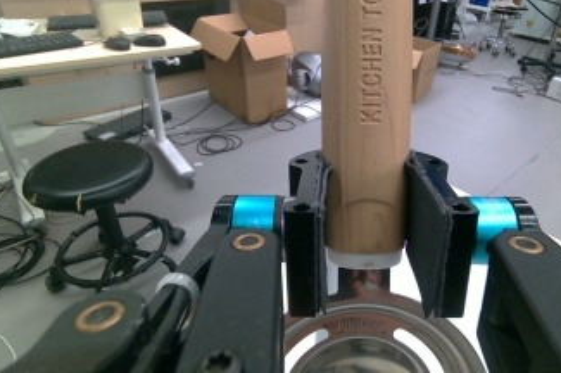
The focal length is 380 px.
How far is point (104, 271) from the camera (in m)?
1.130
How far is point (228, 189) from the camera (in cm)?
171.2
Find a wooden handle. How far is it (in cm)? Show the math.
Position in the image: (366, 47)
Edge pixels: (323, 113), (409, 113)
Apparent size = 409 - 323 = 86 px
Physical size ~ 2.3 cm
Distance = focal length * physical size / apparent size = 380 * 2.3 / 86 = 10.2 cm
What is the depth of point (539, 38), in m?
4.168
